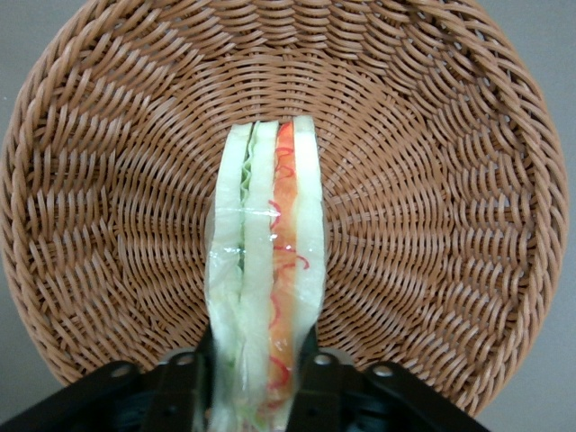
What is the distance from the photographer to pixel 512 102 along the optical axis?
0.526 ft

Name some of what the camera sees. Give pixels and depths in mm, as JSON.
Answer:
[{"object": "basket", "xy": [431, 180], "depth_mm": 213}]

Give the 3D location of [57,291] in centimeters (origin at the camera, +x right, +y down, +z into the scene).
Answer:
(-13.4, 4.0, 19.9)

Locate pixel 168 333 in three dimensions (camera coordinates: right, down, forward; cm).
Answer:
(-8.2, 7.6, 23.6)

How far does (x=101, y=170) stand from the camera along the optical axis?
0.695 feet

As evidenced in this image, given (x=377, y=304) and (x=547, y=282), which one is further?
(x=377, y=304)

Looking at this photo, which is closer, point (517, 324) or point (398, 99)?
point (517, 324)

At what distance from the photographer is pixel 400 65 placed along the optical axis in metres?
0.188

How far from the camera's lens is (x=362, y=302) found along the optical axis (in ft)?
0.747

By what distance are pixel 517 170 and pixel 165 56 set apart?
196 mm

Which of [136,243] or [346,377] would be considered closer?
[346,377]

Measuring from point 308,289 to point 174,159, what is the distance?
129 millimetres

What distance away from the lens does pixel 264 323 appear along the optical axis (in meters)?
0.129

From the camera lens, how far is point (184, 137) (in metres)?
0.214

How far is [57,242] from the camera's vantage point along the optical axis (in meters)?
0.200

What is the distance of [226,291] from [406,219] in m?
0.129

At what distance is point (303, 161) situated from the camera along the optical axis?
0.164 meters

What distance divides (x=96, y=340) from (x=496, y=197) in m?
0.247
